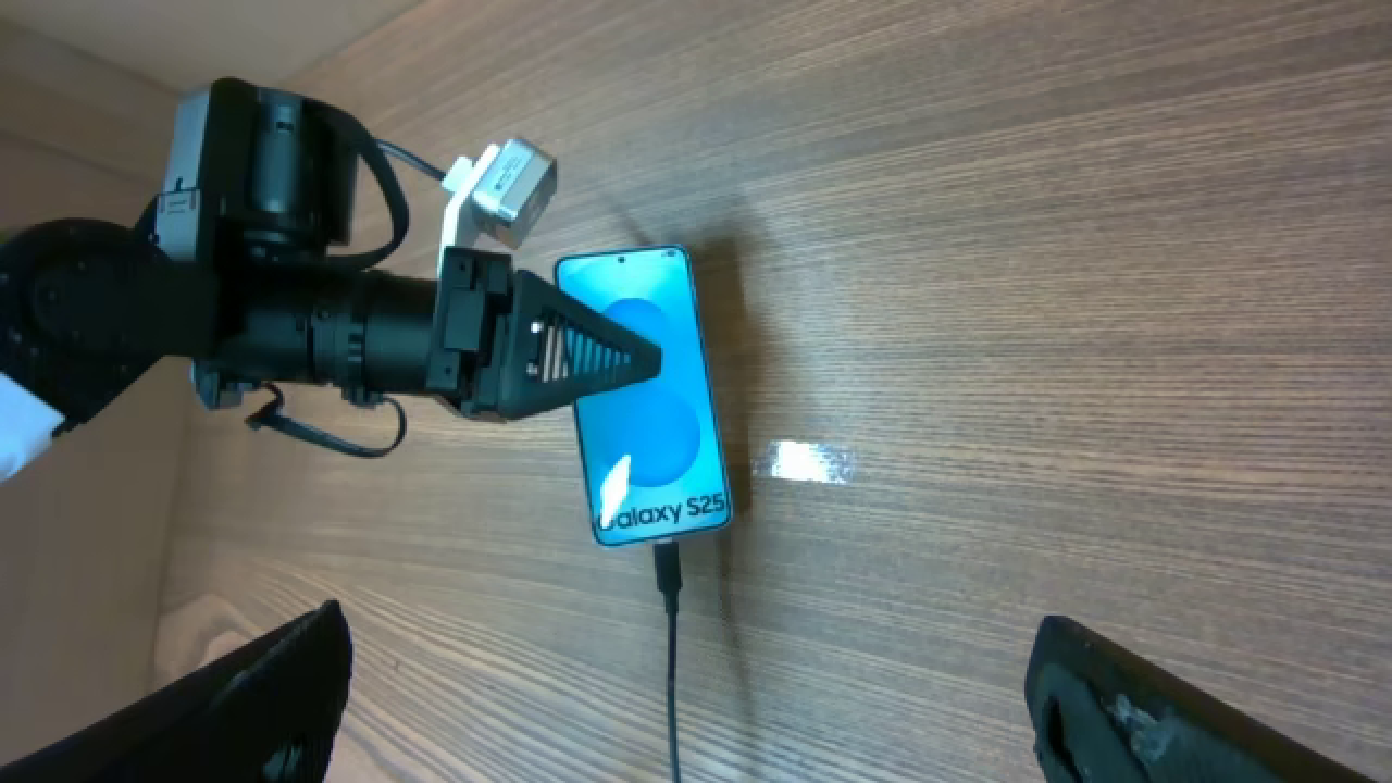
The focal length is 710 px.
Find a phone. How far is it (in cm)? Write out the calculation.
Position in the image: (644, 425)
Endpoints: (617, 251), (665, 536)
Span in the image = √((665 − 617)² + (536 − 251)²) = 289 px
Actual span ≈ 13.9 cm
Distance from the camera = focal length × actual span / span in the image = 710 × 13.9 / 289 = 34.1 cm
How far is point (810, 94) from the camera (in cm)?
36.6
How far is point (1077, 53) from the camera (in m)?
0.292
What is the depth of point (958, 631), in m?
0.289
